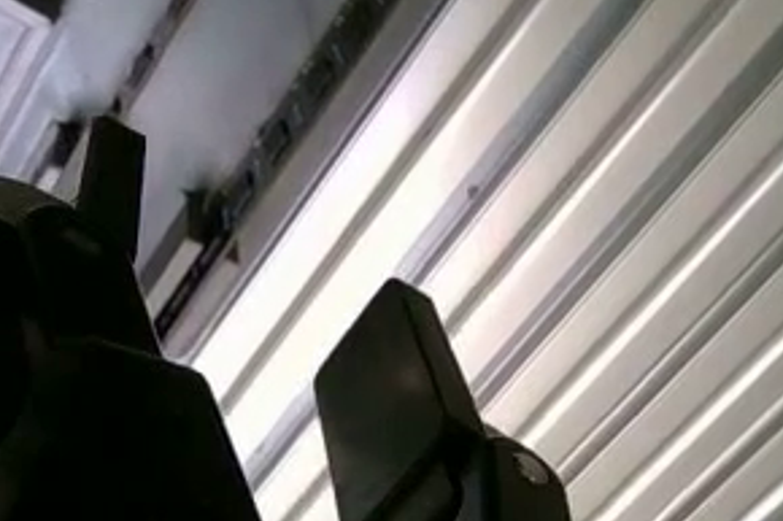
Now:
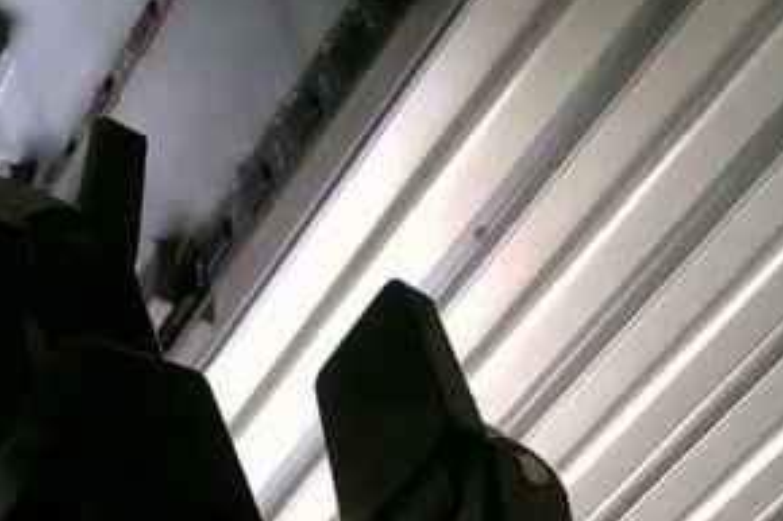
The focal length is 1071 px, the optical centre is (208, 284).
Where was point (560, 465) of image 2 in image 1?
[543, 404]
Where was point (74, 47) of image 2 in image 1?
[118, 18]
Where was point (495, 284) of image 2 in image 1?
[487, 235]
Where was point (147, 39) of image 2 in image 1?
[184, 11]
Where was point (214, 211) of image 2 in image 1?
[238, 166]
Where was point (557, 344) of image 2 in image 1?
[541, 291]
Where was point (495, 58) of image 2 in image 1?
[490, 27]
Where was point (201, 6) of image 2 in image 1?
out of view
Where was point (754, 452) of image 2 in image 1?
[718, 393]
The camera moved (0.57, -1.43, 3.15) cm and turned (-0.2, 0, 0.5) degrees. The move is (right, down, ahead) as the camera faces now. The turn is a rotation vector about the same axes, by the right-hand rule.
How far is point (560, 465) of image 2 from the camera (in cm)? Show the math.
Match in image 1: (543, 404)
Lens distortion: small
With the camera's turn undone = (543, 404) rotated by (0.2, 0, -0.5) degrees = (544, 397)
Disparity in y = 397 - 465 = -68 px
Pixels from centre = 397 - 284 = 113 px
Depth = (focal length × move down - pixels from centre × move ahead) / disparity = (1071 × (-1.43) - 113 × 3.15) / (-68) = (-1531.53 - 355.95) / (-68) = -1887.48 / (-68) = 27.8 cm
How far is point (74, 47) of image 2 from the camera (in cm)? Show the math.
Match in image 1: (118, 18)
Lens distortion: small
With the camera's turn undone = (118, 18) rotated by (0.2, 0, -0.5) degrees = (116, 15)
Disparity in x = 116 - 74 = 42 px
Pixels from centre = 116 - 208 = -92 px
Depth = (focal length × move right - pixels from centre × move ahead) / disparity = (1071 × 0.57 - (-92) × 3.15) / 42 = (610.47 - (-289.8)) / 42 = 900.27 / 42 = 21.4 cm
